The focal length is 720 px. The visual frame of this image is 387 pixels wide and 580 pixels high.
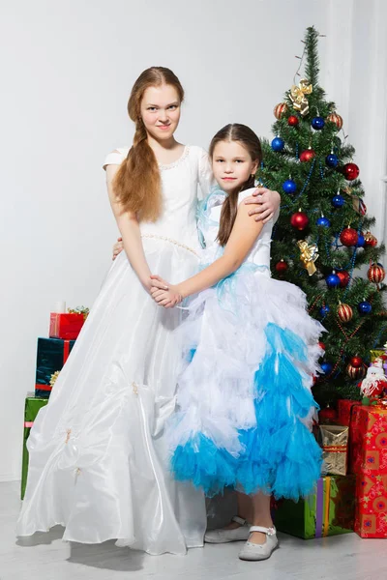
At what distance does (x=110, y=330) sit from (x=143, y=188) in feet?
1.41

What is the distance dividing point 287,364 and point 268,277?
29 cm

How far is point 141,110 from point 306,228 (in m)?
0.76

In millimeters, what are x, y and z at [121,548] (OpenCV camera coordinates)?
(-200, 719, 1999)

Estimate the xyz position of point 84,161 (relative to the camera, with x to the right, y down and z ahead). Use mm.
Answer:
(-444, -523, 2936)

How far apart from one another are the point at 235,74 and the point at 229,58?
0.08 m

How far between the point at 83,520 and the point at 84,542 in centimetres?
7

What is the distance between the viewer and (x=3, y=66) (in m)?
2.74

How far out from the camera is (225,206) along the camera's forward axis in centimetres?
216

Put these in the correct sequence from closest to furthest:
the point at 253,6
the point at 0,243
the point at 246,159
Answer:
the point at 246,159 → the point at 0,243 → the point at 253,6

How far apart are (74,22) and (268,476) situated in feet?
6.42

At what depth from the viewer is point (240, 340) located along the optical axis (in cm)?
200

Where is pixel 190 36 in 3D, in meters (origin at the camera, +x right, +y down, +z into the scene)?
(-0.01, -1.12, 3.18)

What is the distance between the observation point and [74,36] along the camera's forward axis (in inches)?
113

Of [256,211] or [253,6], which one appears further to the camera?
[253,6]

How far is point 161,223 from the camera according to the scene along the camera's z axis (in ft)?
7.21

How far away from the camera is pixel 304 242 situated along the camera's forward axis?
8.21 ft

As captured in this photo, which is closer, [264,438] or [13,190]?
[264,438]

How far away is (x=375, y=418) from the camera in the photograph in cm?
224

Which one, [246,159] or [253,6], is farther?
[253,6]

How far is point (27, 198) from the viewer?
2824mm

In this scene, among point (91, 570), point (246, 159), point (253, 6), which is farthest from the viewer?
point (253, 6)

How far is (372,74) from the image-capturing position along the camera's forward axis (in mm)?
3426
